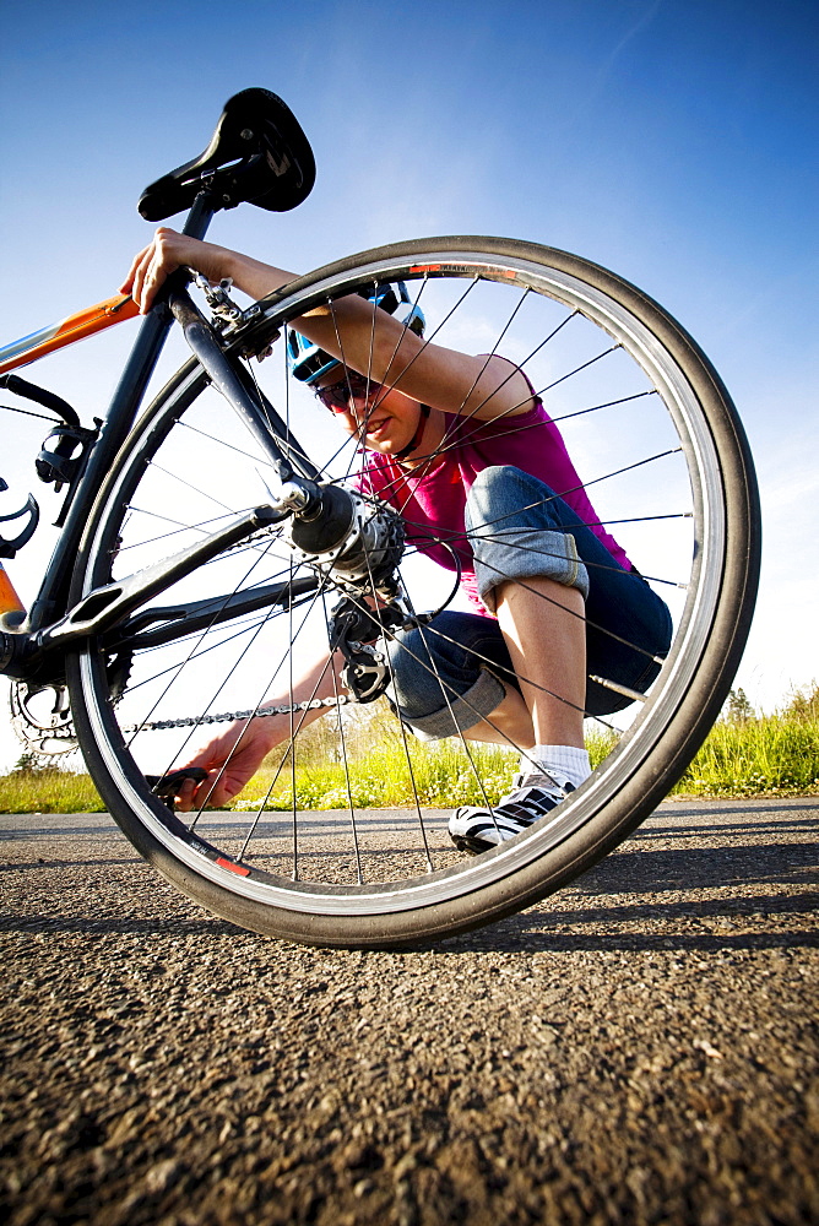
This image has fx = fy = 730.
* **the wheel rim seen at [640, 730] - width:** 62.1 centimeters
* **the bicycle tire seen at [651, 722] physical width:** 67.1 centimeters
* **depth reading for the bicycle tire seen at [651, 722]:** 60.8 centimeters
